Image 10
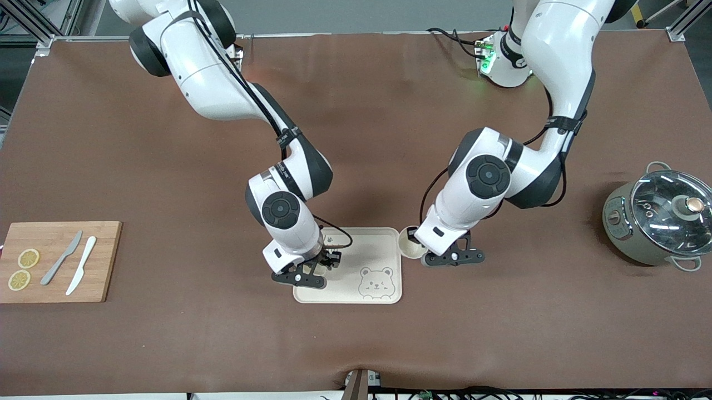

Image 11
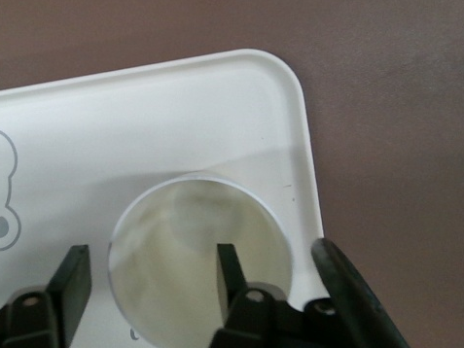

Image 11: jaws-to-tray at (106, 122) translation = left by 0.033 metres / up by 0.051 metres / forward by 0.083 metres
